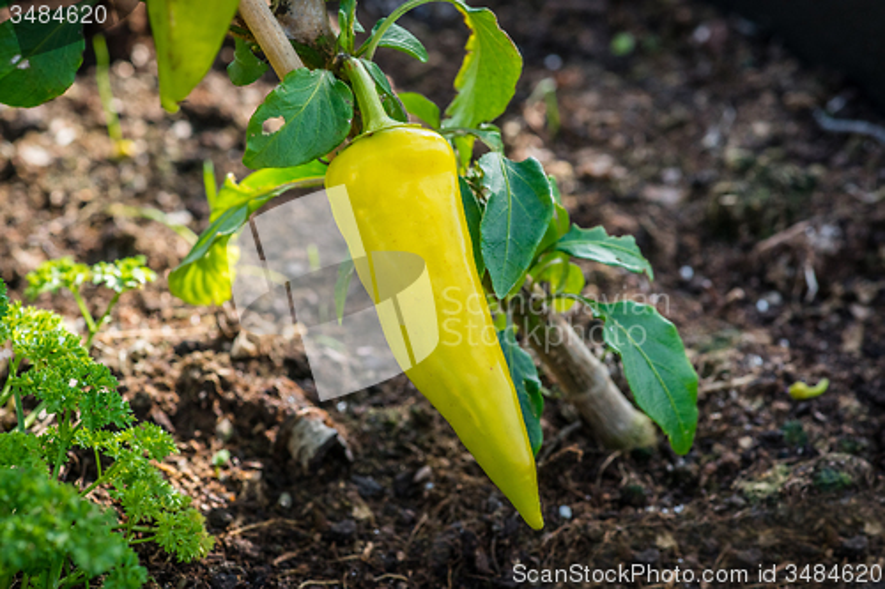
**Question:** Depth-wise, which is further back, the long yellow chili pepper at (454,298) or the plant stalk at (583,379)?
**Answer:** That's the plant stalk.

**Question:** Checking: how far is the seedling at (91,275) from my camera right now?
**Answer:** Estimated at 32.5 cm.

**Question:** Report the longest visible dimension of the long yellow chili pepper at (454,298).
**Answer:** Approximately 13.7 cm.

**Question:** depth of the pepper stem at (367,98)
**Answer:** It's about 25.4 cm away.

